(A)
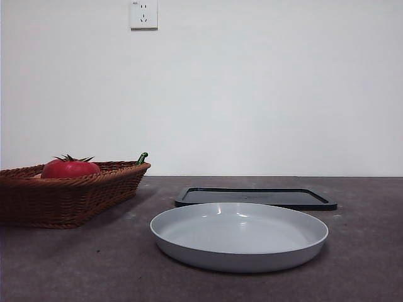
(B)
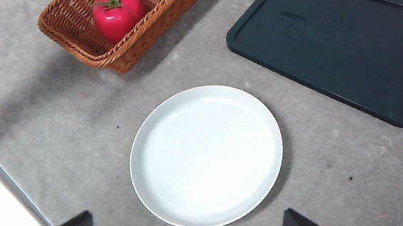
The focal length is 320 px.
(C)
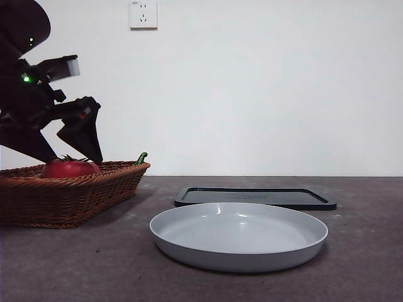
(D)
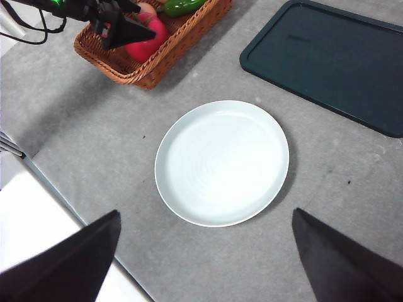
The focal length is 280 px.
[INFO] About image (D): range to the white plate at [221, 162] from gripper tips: 273 millimetres.
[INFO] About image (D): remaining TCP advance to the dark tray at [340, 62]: 323 millimetres.
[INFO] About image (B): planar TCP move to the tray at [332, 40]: Right: 184 millimetres and up: 44 millimetres.
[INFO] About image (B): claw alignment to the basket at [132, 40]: Left: 75 millimetres and up: 43 millimetres.
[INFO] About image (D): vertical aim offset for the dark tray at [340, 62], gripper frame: Up: 41 millimetres.
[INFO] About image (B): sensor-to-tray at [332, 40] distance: 413 millimetres.
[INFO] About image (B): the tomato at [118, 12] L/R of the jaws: Left.
